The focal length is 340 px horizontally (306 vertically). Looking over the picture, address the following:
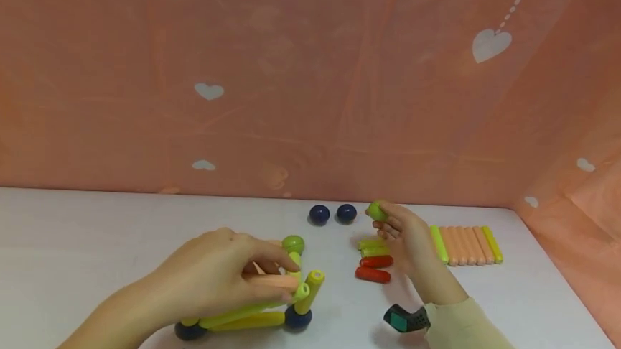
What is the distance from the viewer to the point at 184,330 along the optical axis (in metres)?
0.39

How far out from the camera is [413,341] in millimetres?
421

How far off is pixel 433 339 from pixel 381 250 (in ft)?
0.57

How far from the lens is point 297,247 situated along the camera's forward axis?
499 mm

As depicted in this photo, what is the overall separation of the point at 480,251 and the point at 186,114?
0.51 meters

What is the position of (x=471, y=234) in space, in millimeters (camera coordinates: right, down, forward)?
(292, 121, 578)

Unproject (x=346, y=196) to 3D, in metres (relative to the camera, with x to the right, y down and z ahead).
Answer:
(0.067, 0.045, 0.619)

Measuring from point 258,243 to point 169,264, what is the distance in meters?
0.07

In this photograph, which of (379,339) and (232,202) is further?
(232,202)

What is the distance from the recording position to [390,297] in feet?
1.56

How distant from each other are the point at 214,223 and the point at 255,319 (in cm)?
20.0

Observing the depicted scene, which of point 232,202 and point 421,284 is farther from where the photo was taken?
point 232,202

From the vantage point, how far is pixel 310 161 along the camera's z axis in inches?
21.11

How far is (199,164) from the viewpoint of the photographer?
53.1 cm

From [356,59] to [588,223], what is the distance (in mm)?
511

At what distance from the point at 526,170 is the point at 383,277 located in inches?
14.40

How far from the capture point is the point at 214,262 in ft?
0.86

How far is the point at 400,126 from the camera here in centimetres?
49.5

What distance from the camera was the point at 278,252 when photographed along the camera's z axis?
30.4 cm

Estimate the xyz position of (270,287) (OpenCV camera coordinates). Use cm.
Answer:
(-3.5, 11.1, 30.1)
